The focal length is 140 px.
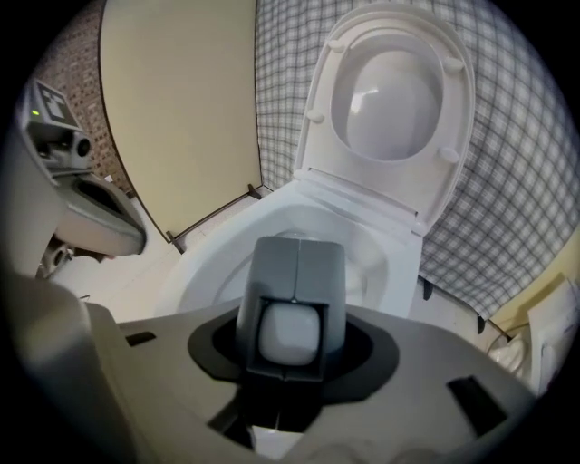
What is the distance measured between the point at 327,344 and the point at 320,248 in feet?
0.151

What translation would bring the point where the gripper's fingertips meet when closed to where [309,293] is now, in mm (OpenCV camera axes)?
(16, -24, -47)

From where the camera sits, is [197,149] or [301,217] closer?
[301,217]

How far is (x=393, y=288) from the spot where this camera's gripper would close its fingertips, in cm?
18.7

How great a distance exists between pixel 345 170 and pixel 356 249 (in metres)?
0.192

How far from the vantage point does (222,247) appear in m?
0.224

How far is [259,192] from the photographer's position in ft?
3.738

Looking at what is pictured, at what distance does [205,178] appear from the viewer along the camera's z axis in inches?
30.77

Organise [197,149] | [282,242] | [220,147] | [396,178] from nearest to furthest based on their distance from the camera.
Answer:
[282,242] < [396,178] < [197,149] < [220,147]

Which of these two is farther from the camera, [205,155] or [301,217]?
[205,155]

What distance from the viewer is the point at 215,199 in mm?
905

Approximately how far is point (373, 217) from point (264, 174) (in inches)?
40.07

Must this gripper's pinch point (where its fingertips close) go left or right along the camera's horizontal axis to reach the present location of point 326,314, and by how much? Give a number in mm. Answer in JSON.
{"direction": "right", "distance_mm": 24}

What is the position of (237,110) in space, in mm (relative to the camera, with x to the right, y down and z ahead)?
(-345, -794, 700)

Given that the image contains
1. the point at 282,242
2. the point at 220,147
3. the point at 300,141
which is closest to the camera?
the point at 282,242

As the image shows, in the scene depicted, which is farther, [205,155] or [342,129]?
[205,155]

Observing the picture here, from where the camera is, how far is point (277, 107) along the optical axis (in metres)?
0.645

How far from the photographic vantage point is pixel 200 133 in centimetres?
62.1

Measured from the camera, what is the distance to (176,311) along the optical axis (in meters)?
0.135

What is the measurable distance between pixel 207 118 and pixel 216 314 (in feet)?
3.250

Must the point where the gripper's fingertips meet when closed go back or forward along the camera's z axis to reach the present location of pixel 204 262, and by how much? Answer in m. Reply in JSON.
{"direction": "forward", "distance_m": 0.090}

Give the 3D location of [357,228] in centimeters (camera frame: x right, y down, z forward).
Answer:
(14.7, -0.3, 28.2)

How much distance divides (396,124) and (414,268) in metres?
0.310

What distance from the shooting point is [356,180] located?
29.9 cm

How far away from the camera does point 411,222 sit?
0.243m

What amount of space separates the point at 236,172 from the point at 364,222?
97.2cm

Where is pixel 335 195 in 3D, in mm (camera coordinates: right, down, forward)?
(111, -86, 320)
